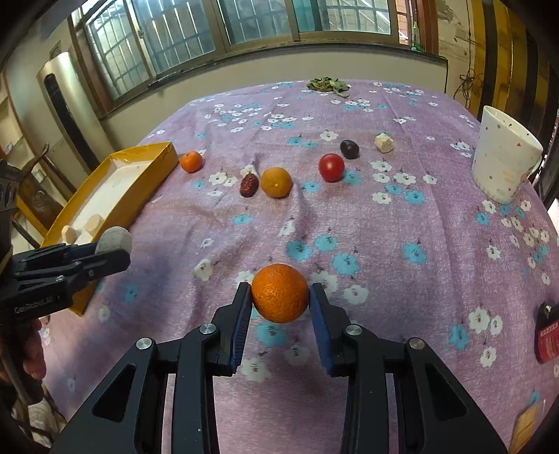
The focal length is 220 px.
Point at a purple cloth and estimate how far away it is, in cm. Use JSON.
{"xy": [404, 243], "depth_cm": 16.7}
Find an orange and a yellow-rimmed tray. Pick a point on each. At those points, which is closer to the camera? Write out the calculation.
Orange: pixel (280, 289), depth ≈ 10.7 cm
Yellow-rimmed tray: pixel (117, 189), depth ≈ 33.2 cm
Compare the depths: 10.7 < 33.2
Answer: orange
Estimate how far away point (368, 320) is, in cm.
13.6
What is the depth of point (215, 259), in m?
0.19
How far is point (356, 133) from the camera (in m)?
0.29
